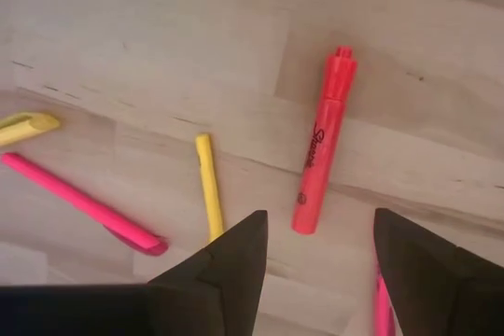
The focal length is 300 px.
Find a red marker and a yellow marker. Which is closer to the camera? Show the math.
Red marker: at (341, 65), depth ≈ 16.9 cm
Yellow marker: at (23, 125), depth ≈ 20.9 cm
Depths: 16.9 < 20.9
Closer: red marker
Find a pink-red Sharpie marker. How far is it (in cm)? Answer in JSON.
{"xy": [138, 238], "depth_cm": 23.4}
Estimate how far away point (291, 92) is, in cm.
19.1
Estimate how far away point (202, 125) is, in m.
0.205
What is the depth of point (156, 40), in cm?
18.8
